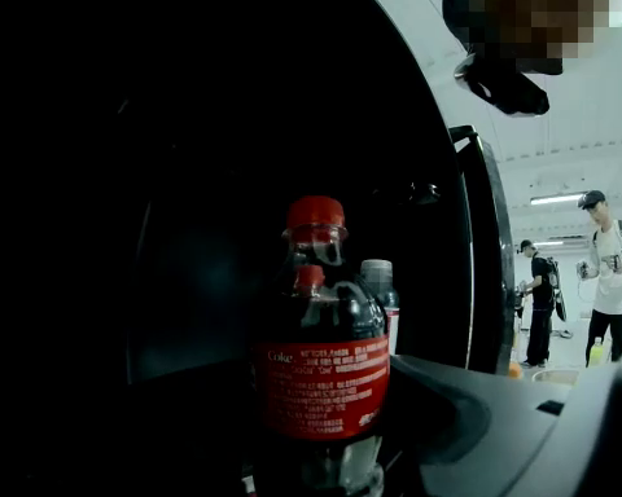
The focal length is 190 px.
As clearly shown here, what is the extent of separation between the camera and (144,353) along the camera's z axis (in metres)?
0.194

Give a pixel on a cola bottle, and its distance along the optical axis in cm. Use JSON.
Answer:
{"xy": [323, 381], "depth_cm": 5.9}

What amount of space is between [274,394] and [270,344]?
0.063 feet

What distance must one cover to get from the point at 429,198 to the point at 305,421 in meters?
0.266

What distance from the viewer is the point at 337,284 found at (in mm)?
77

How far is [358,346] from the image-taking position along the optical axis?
0.209ft

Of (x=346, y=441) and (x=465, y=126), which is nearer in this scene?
(x=346, y=441)

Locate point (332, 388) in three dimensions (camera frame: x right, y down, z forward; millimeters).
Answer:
(7, 49, 58)

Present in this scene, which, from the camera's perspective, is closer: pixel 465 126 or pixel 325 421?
pixel 325 421

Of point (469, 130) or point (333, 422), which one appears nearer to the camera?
point (333, 422)

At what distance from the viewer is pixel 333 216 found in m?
0.095

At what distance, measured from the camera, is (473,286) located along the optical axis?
0.188 metres

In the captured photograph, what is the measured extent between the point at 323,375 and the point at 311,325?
0.060 feet

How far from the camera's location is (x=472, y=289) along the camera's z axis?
186mm

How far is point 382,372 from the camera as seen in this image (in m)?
0.068

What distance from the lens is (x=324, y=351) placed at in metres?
0.061

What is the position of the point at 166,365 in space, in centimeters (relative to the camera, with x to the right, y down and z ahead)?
(-20.3, 16.0, 20.9)
